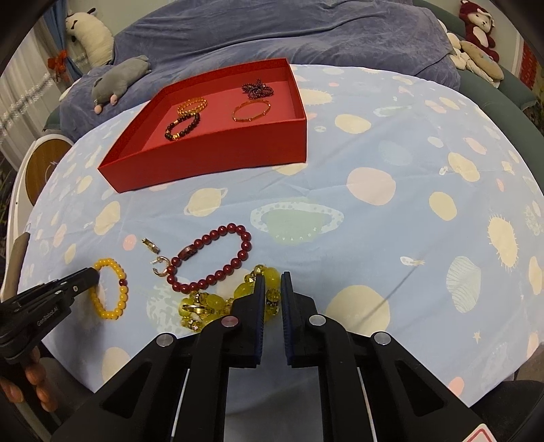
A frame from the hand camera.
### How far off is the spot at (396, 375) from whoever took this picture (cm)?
4.6cm.

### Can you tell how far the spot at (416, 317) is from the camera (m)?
0.112m.

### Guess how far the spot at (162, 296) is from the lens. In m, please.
0.148m.

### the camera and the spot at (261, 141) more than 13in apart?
No.

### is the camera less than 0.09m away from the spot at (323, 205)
No.

